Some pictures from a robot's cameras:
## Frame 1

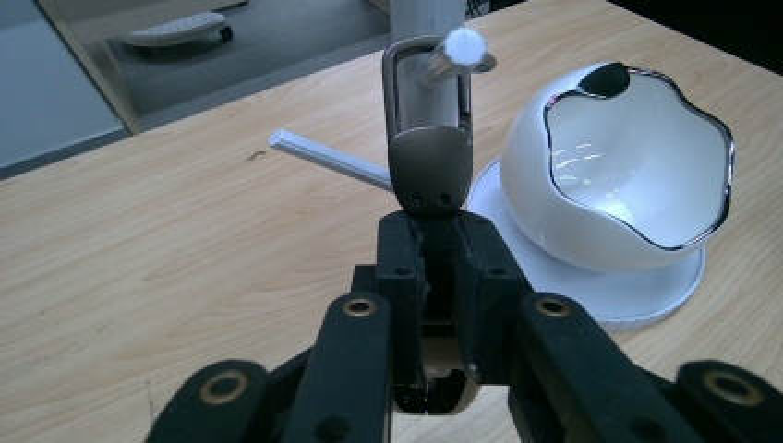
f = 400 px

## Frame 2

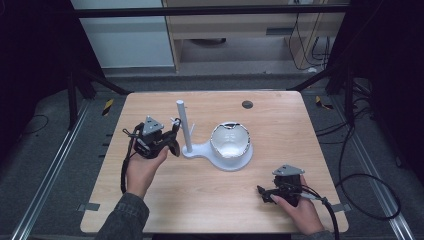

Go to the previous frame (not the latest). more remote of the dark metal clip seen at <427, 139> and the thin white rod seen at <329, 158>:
thin white rod
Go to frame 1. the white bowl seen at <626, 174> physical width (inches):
4.8
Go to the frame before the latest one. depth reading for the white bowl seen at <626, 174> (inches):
11.6
